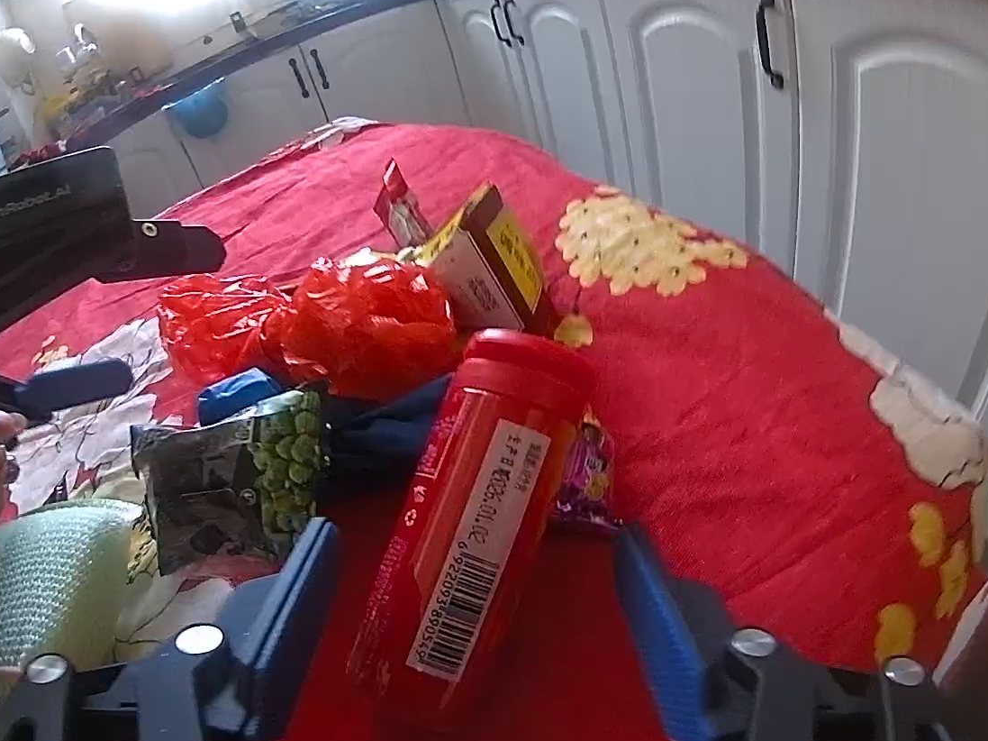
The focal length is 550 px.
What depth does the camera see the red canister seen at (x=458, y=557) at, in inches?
The range from the camera to the red canister seen at (x=458, y=557) is 4.4 in.

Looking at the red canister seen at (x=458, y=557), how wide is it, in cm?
The red canister seen at (x=458, y=557) is roughly 3.1 cm across.

